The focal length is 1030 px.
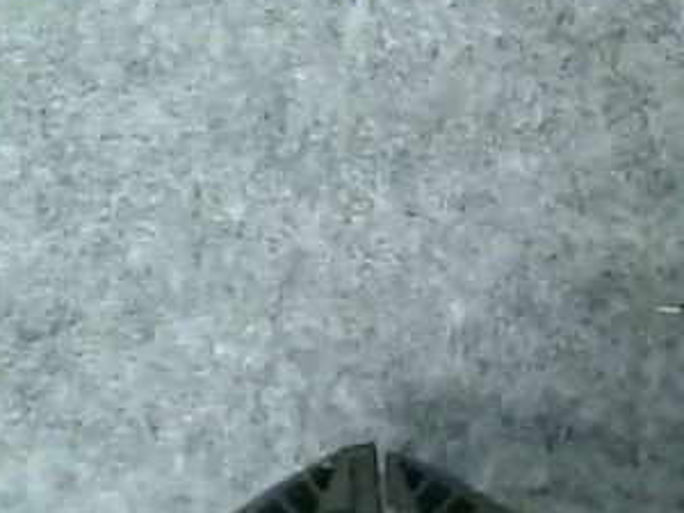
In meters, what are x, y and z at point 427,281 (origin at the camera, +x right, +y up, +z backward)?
(0.014, -0.004, -0.171)

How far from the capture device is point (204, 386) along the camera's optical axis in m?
0.166

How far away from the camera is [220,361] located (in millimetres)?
168

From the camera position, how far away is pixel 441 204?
17.5 cm

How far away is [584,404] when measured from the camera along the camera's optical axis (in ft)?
0.530

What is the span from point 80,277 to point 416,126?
6.2 cm

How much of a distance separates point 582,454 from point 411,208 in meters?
0.050

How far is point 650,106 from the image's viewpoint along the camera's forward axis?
0.180 metres

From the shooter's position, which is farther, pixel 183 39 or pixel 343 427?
pixel 183 39

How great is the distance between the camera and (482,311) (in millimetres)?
168

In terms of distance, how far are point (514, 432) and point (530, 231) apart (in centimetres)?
3.5

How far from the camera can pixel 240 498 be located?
160 mm

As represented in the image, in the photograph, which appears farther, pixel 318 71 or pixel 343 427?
pixel 318 71

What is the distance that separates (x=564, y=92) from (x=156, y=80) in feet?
0.236

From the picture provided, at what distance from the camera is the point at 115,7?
0.629 feet

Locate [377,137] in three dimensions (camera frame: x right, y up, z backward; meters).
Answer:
(0.006, 0.021, -0.180)

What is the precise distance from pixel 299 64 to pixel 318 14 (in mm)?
11

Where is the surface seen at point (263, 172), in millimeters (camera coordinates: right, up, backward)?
(-13, 14, -179)

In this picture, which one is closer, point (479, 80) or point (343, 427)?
point (343, 427)

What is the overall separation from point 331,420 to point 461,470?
0.022 meters

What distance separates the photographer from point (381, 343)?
6.58 inches
